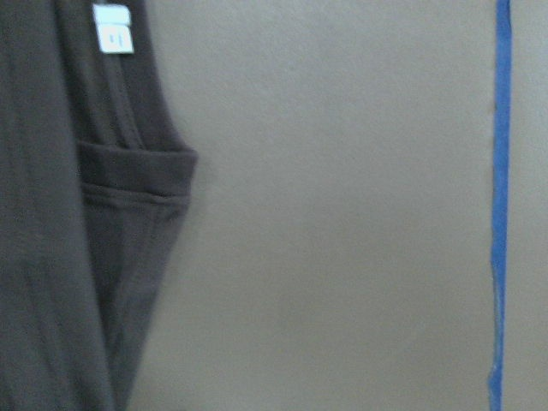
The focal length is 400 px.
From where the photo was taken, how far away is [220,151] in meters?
0.18

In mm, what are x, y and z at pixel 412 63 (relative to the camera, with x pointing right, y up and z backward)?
(69, 71, -199)

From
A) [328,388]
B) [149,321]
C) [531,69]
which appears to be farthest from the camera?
[531,69]

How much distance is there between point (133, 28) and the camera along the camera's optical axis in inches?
6.51

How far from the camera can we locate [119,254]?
0.546 feet

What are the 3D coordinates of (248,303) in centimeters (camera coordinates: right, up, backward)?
(-1.2, -4.6, -18.3)

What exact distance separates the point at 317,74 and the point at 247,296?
10.9 cm

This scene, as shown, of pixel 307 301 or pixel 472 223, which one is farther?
pixel 472 223

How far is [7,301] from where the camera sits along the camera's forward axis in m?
0.15

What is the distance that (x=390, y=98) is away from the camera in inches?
7.76

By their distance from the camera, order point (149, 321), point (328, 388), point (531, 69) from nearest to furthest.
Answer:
1. point (149, 321)
2. point (328, 388)
3. point (531, 69)

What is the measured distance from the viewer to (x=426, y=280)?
205 mm

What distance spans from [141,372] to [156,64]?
134 millimetres

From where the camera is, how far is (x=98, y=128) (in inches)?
6.44

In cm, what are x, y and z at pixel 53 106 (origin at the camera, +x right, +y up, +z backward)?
(-8.7, 3.8, -15.5)

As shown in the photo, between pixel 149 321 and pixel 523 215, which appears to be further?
pixel 523 215

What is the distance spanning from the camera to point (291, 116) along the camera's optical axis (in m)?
0.18

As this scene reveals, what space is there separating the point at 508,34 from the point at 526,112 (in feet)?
0.14

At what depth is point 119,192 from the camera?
166 mm

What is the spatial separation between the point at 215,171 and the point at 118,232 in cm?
4.8

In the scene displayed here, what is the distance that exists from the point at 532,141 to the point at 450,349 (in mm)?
122

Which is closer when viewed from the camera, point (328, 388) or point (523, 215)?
point (328, 388)

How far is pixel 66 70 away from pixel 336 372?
0.18 metres
